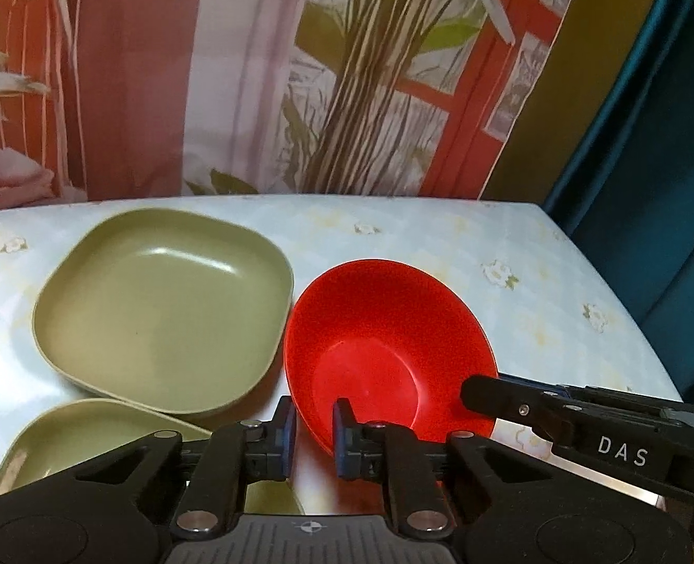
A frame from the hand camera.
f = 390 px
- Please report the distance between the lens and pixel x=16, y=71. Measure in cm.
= 20.4
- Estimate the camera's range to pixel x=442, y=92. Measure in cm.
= 37.6
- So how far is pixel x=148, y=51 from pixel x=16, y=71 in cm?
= 12.4
